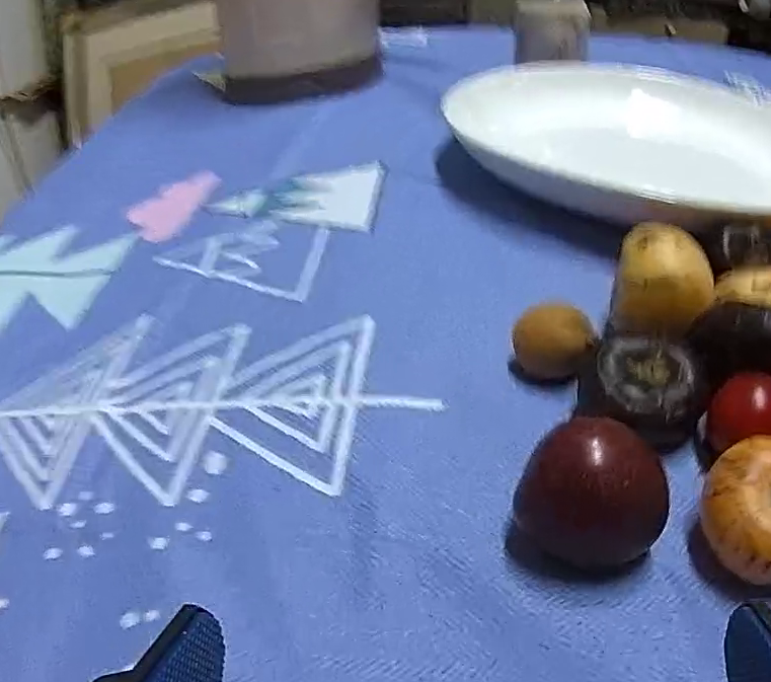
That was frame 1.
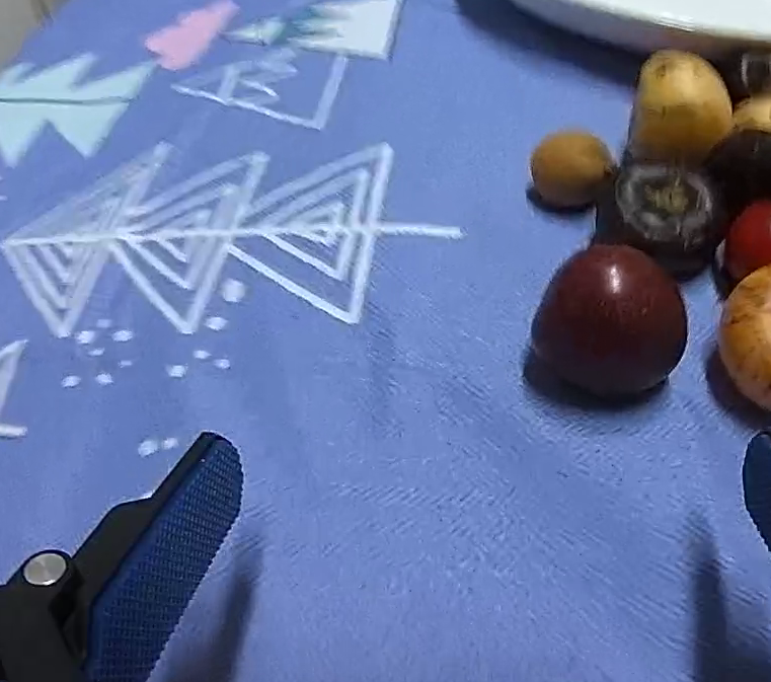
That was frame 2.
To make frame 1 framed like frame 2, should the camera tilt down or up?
down
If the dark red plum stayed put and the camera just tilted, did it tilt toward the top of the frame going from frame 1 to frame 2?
no
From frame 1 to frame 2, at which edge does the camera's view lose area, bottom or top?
top
